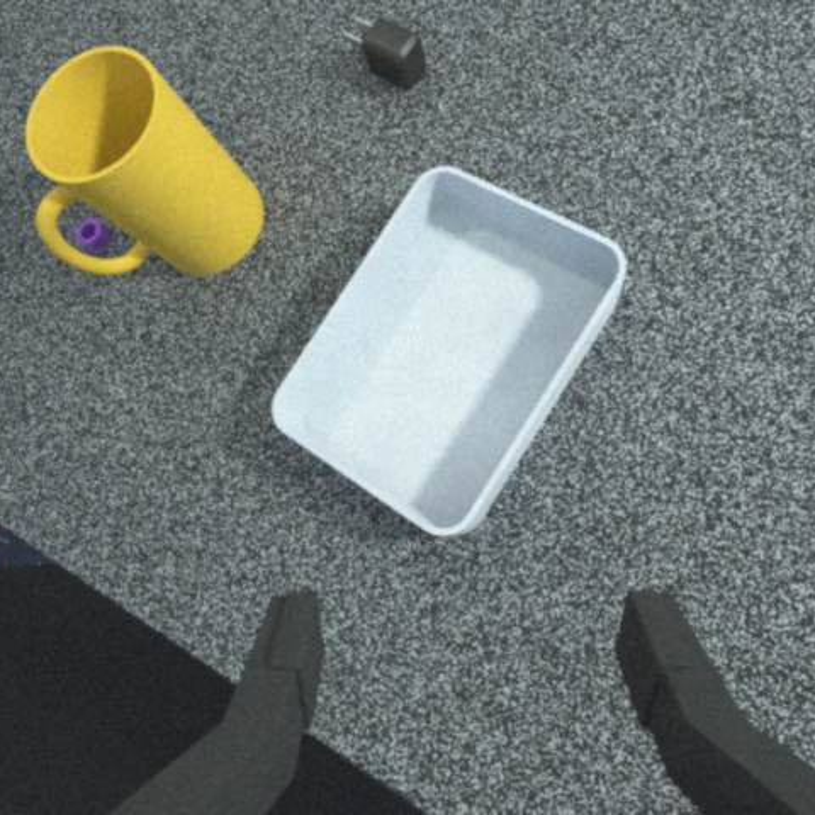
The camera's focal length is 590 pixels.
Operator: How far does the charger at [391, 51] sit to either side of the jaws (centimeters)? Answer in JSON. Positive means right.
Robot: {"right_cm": -3.1}
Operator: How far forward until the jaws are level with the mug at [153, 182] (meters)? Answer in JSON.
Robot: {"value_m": 0.237}
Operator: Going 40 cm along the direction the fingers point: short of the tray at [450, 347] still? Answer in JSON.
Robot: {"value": false}
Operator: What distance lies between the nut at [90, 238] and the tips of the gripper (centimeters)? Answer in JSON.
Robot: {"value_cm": 41.3}
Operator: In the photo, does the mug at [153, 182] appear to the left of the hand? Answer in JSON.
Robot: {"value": true}
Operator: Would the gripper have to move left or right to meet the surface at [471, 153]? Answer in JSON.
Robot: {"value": "right"}
